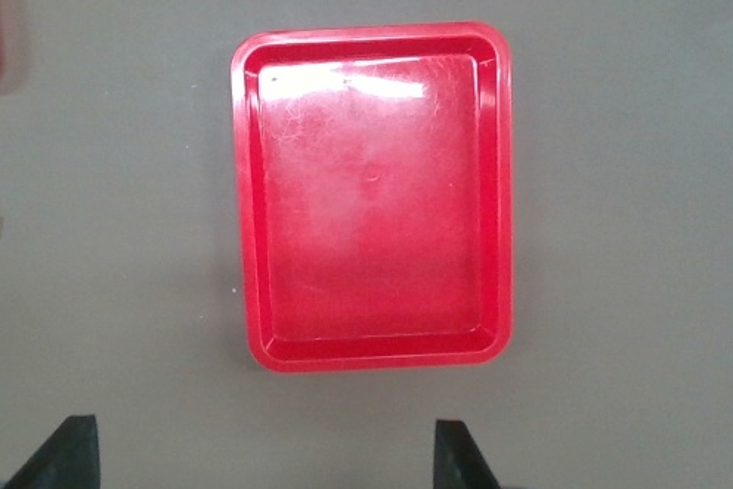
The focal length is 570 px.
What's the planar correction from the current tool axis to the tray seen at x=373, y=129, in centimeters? Right: 8 centimeters; up: 11 centimeters
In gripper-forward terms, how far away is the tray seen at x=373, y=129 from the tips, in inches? 17 inches
